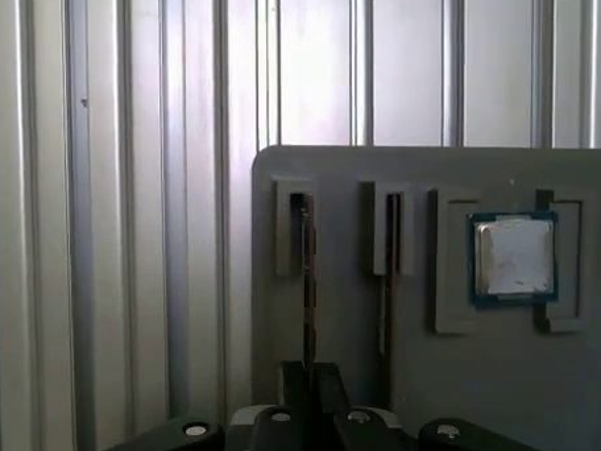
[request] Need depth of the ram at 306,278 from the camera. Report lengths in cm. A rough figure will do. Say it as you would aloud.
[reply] twenty centimetres
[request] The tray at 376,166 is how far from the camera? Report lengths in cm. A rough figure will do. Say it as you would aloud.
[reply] twenty-one centimetres
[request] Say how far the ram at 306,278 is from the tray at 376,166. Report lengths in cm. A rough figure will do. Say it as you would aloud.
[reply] five centimetres
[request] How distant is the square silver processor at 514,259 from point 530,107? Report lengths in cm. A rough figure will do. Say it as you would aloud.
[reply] seven centimetres
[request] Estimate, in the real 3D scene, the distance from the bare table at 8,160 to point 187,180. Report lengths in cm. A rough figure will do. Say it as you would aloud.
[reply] seven centimetres
